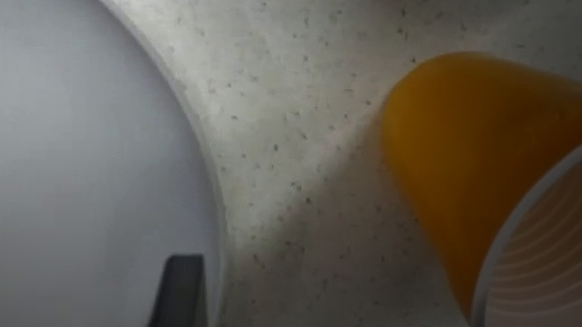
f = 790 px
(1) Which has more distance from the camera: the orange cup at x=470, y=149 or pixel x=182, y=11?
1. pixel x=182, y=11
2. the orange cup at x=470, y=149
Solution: 1.
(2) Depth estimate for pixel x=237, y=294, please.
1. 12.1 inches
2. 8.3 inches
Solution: 1.
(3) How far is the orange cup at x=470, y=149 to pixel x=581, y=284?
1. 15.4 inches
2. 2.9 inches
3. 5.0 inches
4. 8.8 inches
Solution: 2.
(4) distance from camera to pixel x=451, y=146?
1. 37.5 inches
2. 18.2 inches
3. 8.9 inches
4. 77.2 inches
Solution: 3.
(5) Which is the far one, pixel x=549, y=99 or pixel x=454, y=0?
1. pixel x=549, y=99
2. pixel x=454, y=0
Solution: 2.
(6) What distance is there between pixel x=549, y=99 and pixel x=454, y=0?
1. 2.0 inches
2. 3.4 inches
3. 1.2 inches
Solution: 2.
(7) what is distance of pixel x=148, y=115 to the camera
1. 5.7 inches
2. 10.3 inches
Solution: 2.
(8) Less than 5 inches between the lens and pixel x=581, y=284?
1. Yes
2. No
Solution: 2.
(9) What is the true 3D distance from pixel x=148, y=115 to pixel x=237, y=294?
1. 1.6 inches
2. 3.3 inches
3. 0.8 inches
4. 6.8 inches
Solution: 2.
